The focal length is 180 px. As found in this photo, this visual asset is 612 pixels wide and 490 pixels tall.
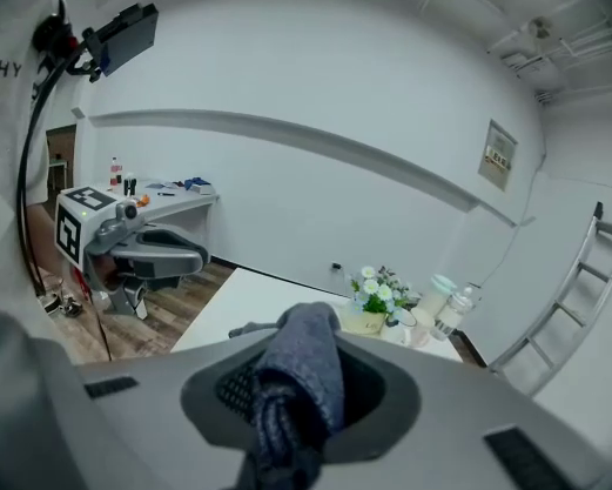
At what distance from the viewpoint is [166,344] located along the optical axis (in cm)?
89.6

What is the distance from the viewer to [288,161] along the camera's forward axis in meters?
1.41

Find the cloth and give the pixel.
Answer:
(300,390)

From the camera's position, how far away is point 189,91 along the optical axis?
1131 mm

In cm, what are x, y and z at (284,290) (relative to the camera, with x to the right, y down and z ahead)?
(-6.8, 14.9, 56.3)

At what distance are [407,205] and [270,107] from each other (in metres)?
1.39

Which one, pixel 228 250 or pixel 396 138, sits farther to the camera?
pixel 228 250

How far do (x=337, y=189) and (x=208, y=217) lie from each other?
51.12 inches

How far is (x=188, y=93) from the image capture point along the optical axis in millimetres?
1139

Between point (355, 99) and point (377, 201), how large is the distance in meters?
0.84

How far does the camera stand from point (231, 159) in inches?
57.10

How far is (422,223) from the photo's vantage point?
145.2 cm

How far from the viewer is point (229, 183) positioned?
1.53 meters

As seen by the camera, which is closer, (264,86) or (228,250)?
(264,86)

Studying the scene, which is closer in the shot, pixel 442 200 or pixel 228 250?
pixel 442 200

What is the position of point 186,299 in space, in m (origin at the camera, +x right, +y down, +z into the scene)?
(-1.035, 0.473, 1.327)

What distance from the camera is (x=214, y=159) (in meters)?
1.46

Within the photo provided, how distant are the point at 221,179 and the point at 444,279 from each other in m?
1.78
